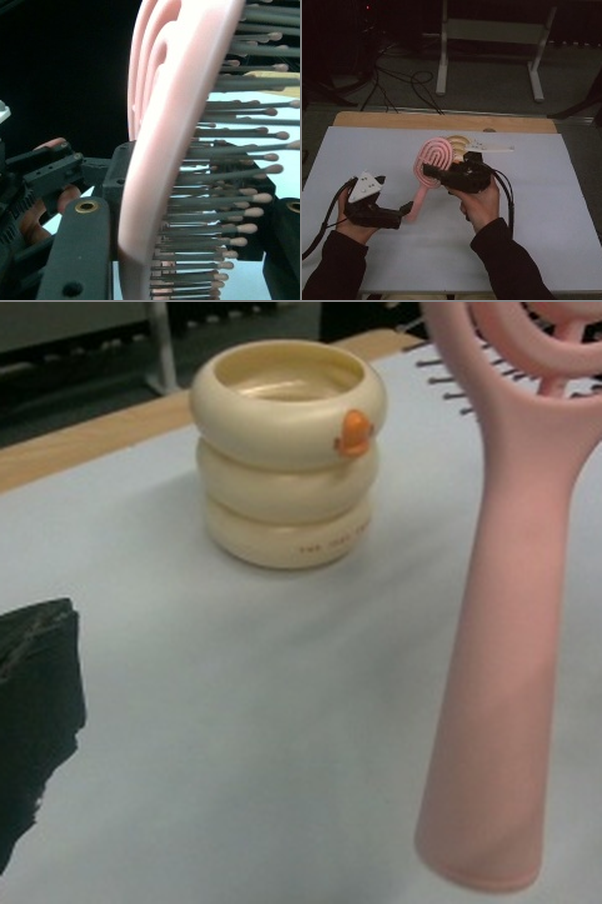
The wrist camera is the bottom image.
Could you tell me whether the cream ringed cup @ (289, 453) would fit into a gap 0.068 metres wide? Reply YES or NO.
Answer: NO
How far is the cream ringed cup @ (289, 453) located from the handle @ (507, 679)?
Answer: It's about 0.173 metres.
I'd like the distance from the camera to the handle @ (507, 679).
Answer: I'd estimate 0.119 metres.
What's the distance to the cream ringed cup @ (289, 453) from the camera position?
Answer: About 0.259 metres.
